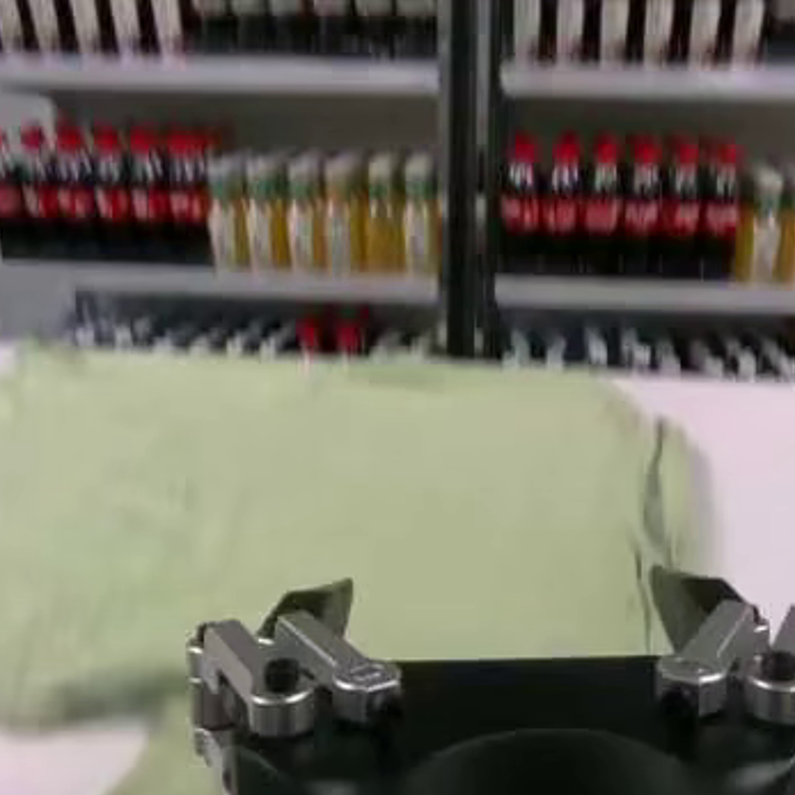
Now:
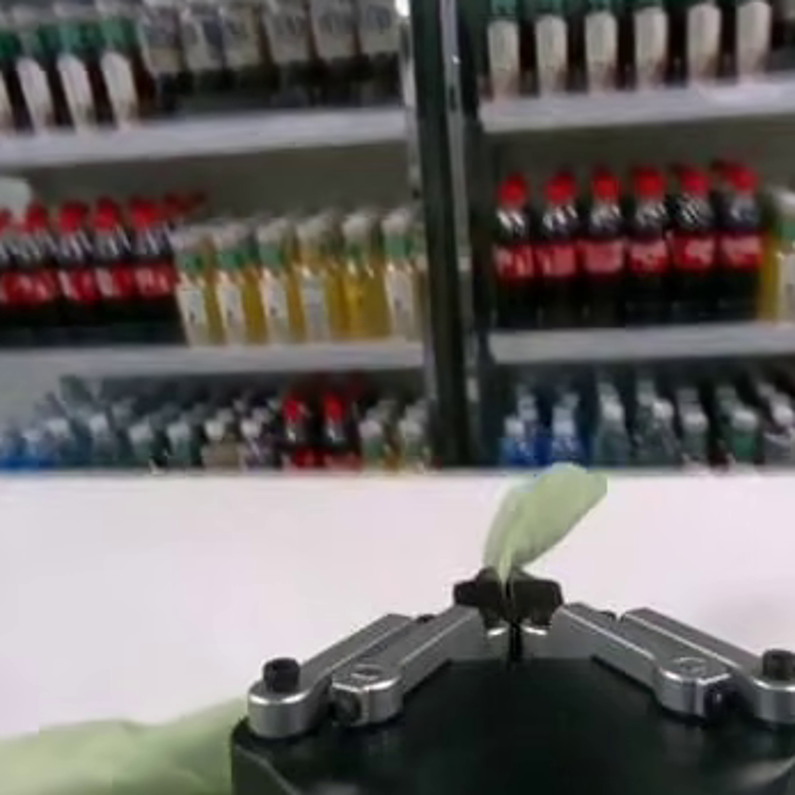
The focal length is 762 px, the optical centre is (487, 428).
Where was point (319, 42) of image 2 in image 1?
out of view
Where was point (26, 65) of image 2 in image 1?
out of view
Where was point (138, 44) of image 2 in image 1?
out of view
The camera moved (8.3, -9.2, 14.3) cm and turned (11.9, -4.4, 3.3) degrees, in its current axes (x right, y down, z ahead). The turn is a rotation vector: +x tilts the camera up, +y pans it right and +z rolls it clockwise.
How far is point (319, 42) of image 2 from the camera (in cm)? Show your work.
Same point in image 1: out of view, so can't triangulate
Depth by eye ≈ 117.7 cm
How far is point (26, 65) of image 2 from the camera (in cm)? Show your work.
Same point in image 1: out of view, so can't triangulate
Depth by eye ≈ 121.9 cm
